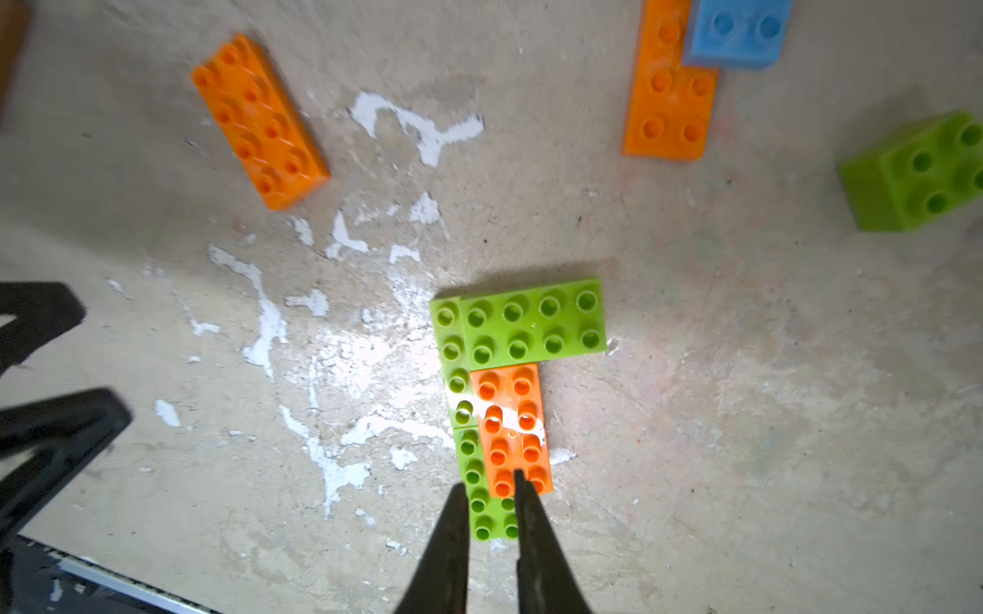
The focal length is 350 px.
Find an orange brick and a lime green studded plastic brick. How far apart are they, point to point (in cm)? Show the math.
Orange brick: at (240, 88), depth: about 15.3 cm
Lime green studded plastic brick: at (534, 325), depth: about 15.4 cm
Gap in the image plane: about 16.3 cm
Depth gap = 15.4 - 15.3 = 0.1 cm
Straight-line distance = sqrt(gap in the image plane^2 + depth gap^2) = sqrt(16.3^2 + 0.1^2) = 16.3 cm
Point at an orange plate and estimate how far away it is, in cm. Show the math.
Position in the image: (507, 389)
Edges: (480, 436), (533, 429)
Size in pixels = sqrt((533 - 480)^2 + (436 - 429)^2) = 53 px
Real size: about 2.6 cm
Depth = focal length * real size / size in pixels = 350 * 2.6 / 53 = 17.2 cm
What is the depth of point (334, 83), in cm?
16.0
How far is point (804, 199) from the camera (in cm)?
15.3
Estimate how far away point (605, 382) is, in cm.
17.7
